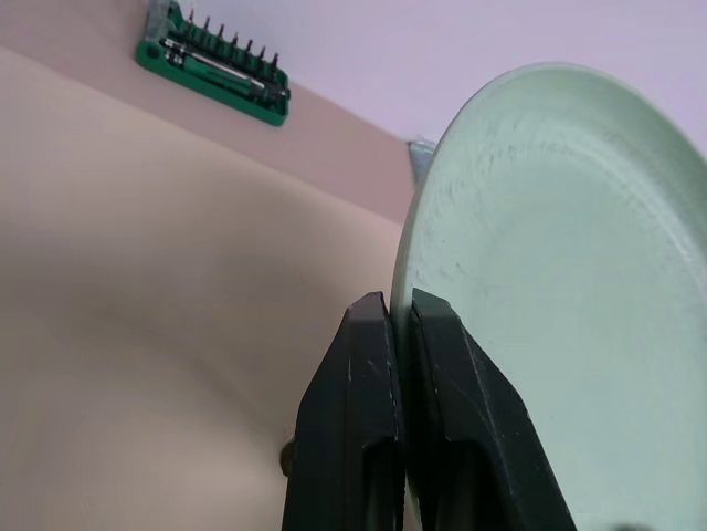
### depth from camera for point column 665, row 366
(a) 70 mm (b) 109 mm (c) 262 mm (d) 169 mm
d

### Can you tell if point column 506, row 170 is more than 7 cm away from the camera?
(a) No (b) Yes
b

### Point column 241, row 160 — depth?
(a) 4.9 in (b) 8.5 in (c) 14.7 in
c

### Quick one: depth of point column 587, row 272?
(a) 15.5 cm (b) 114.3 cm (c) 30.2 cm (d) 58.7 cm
a

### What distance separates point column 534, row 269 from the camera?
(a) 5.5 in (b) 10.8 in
a

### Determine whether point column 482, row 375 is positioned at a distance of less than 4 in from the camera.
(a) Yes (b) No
a

